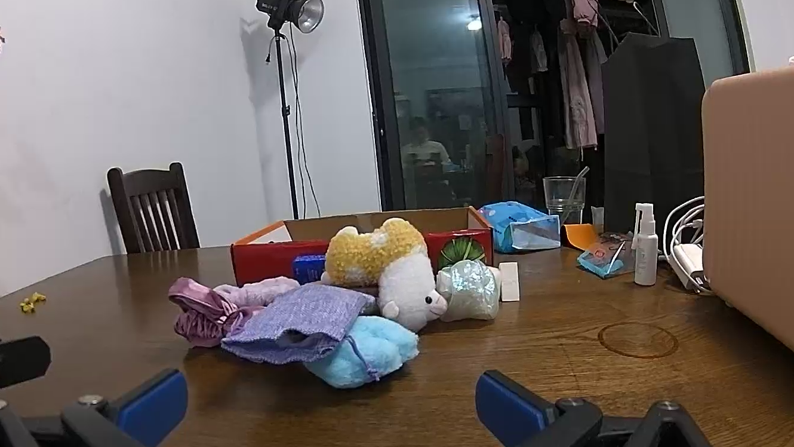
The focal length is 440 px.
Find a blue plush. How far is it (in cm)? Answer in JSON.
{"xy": [383, 343], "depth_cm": 31.3}
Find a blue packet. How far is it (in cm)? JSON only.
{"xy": [519, 227], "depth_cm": 63.8}
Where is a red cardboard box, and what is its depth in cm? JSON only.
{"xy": [267, 254], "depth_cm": 55.7}
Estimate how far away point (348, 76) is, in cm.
202.2
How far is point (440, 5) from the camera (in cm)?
195.0
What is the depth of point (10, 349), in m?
0.147
